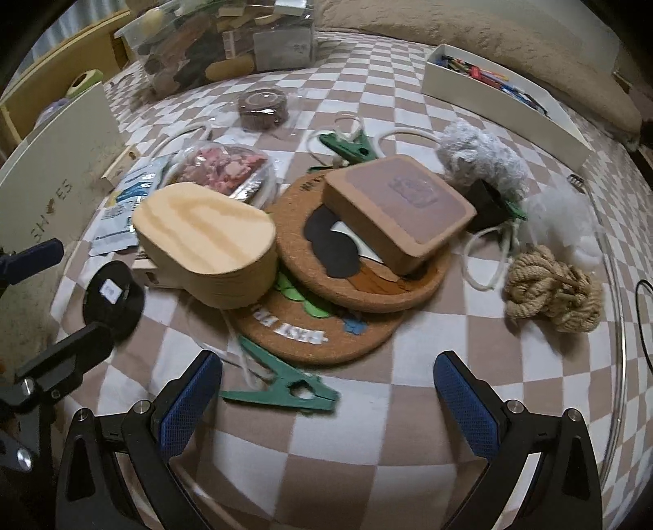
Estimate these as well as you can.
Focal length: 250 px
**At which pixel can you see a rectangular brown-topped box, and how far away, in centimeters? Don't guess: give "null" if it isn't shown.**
[398, 208], 11.3 cm

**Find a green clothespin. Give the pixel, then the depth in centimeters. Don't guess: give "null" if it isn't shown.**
[282, 387], 9.5 cm

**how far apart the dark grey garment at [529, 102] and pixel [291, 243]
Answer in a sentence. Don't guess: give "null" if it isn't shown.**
null

